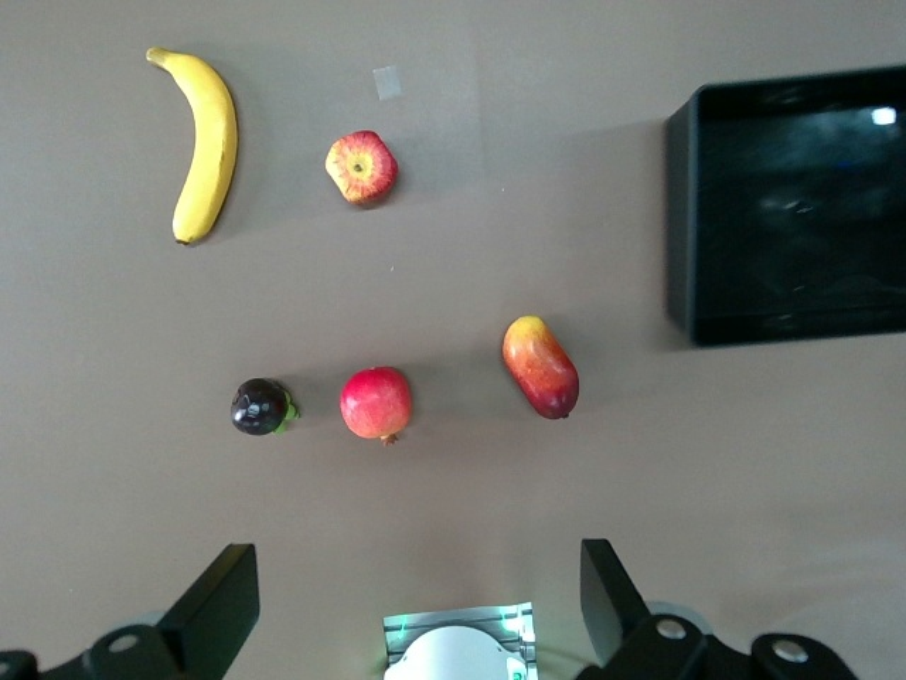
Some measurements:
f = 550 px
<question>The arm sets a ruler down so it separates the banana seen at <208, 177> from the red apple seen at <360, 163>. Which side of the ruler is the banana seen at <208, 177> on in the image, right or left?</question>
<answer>left</answer>
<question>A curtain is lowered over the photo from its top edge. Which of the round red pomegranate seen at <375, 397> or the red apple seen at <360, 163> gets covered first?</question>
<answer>the red apple</answer>
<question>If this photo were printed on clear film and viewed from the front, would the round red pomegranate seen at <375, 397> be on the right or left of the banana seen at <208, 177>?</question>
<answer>right</answer>
